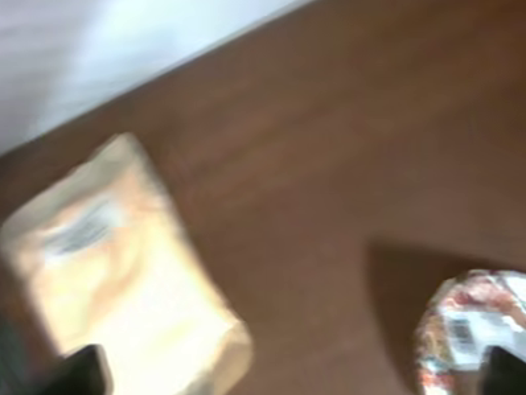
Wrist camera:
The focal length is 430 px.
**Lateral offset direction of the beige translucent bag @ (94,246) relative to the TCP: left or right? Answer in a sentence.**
To bring the tool in line with the beige translucent bag @ (94,246), nudge it left.

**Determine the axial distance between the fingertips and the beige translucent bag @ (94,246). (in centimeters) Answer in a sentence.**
The axial distance from the jaws to the beige translucent bag @ (94,246) is 23.4 cm.

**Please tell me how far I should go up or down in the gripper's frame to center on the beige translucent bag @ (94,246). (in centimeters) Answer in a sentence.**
The up/down offset of the beige translucent bag @ (94,246) from the tool axis, in gripper coordinates, is 10.2 cm down.

